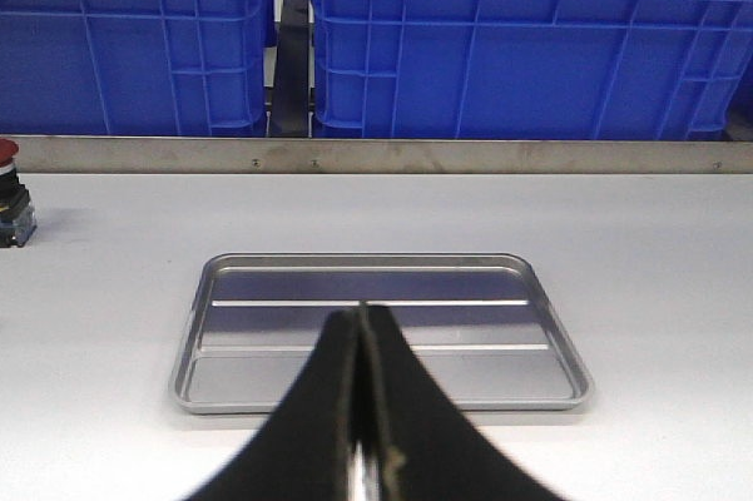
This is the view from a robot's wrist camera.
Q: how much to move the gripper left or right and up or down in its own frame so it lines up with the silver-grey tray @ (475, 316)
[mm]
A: 81 mm right, 152 mm down
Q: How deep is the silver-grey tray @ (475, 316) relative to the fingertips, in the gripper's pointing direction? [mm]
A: roughly 251 mm
